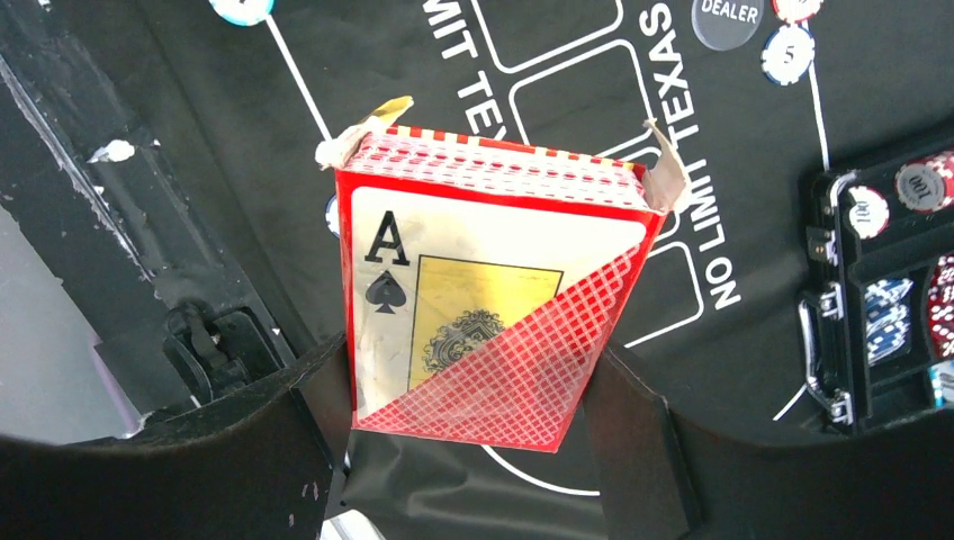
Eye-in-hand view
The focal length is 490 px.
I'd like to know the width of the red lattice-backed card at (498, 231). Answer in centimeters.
6.2
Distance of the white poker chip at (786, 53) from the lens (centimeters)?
35.0
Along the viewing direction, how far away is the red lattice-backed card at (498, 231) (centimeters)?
9.8
